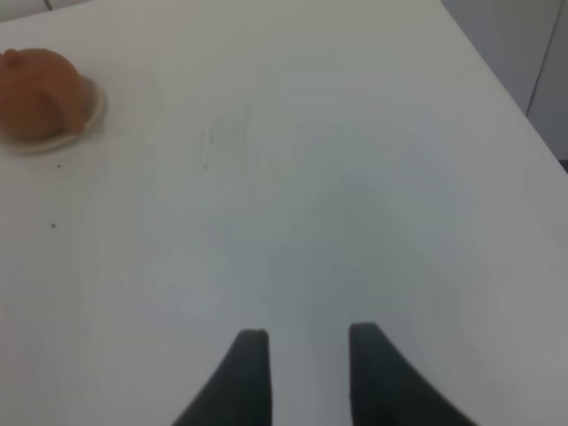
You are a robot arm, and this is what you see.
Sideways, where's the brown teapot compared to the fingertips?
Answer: 213mm to the left
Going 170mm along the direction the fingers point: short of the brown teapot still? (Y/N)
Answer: Y
